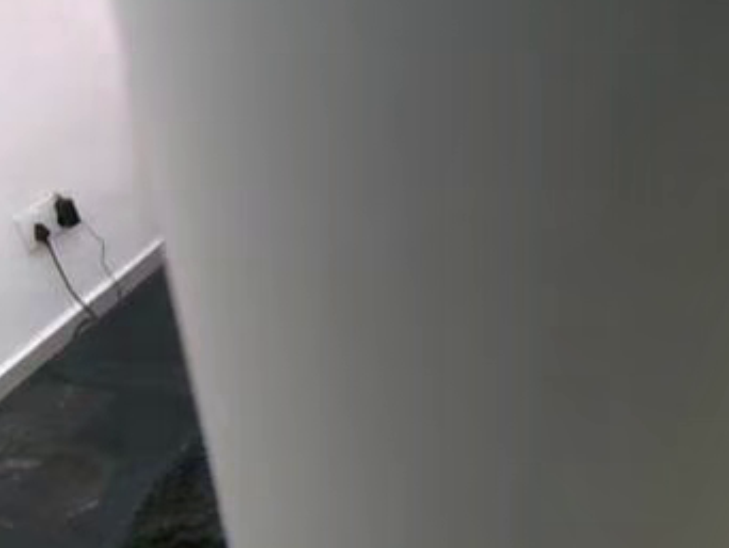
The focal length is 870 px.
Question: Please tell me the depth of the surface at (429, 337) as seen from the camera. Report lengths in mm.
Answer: 50

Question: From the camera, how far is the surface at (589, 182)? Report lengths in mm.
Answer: 44

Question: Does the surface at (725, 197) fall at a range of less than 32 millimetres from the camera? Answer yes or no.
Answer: no

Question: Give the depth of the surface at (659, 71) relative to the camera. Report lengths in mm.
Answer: 42

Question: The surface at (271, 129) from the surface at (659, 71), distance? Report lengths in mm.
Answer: 21

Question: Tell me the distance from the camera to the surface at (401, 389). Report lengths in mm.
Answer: 53

